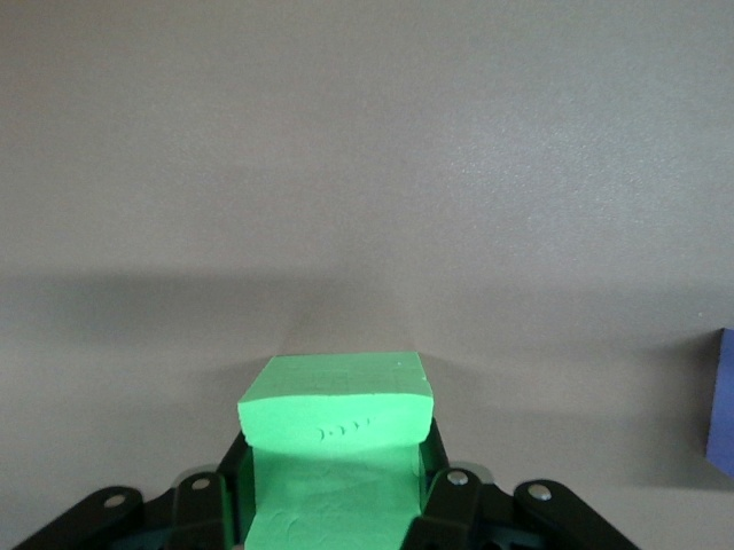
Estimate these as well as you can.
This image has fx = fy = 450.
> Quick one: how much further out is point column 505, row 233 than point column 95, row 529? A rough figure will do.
I'd say 4 inches.
